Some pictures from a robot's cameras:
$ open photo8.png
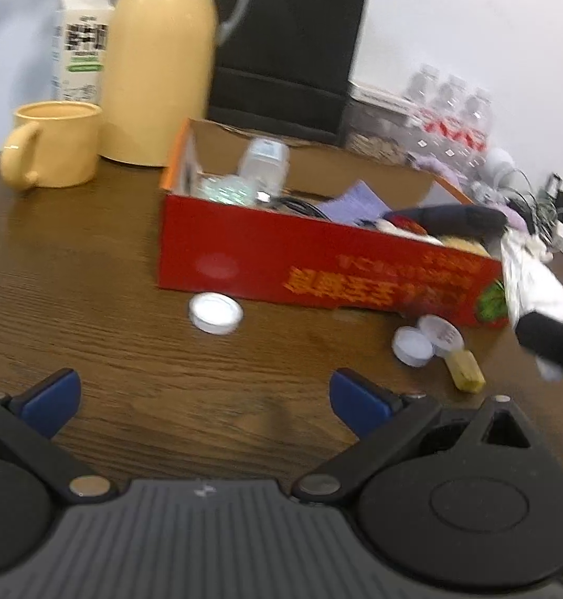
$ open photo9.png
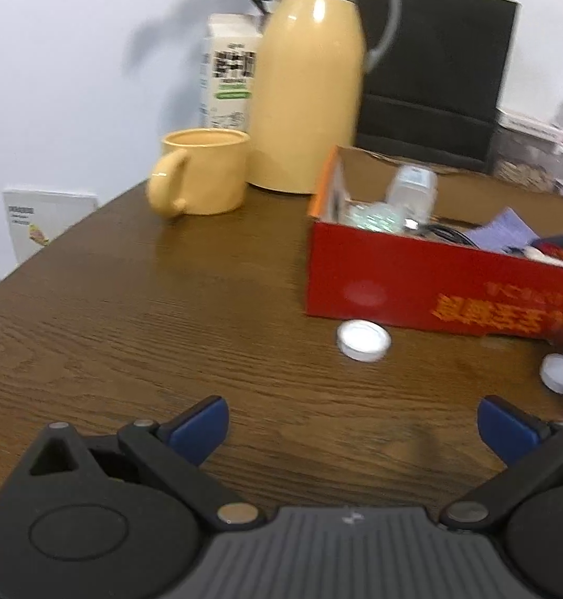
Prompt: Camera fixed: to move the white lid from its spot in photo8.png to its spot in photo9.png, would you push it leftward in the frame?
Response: No

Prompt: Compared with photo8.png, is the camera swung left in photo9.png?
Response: Yes

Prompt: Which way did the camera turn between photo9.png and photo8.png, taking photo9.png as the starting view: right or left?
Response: Right

